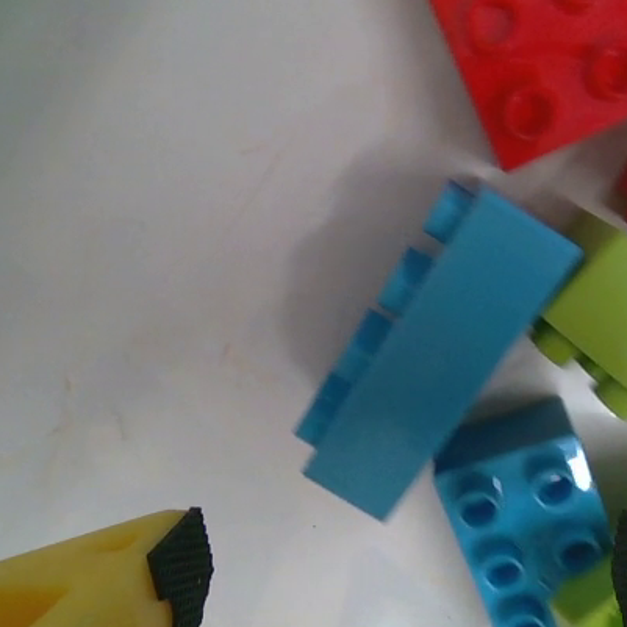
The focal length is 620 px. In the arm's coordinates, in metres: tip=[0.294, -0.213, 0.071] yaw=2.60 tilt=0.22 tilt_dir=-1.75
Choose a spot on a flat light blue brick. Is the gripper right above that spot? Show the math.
Flat light blue brick: at (523, 540)
Where the gripper would land: (417, 469)
Gap right in the image: about 0.022 m
Gap up in the image: about -0.023 m
Image right, in the arm's axes = (cos(yaw), sin(yaw)) = (cos(2.60), sin(2.60)) = (-0.857, 0.516)
Image up, in the arm's axes = (-sin(yaw), cos(yaw)) = (-0.516, -0.857)
Move = gap right * image right + gap up * image up = 0.022 * (-0.857, 0.516) + (-0.023) * (-0.516, -0.857) = (-0.007, 0.031) m
Goal = tip + move = (0.294, -0.213) + (-0.007, 0.031) = (0.287, -0.182) m
Distance to move = sqrt((-0.007)^2 + 0.031^2) = 0.032 m
Lined up (within 0.02 m)? 0.032 >= 0.02, so no
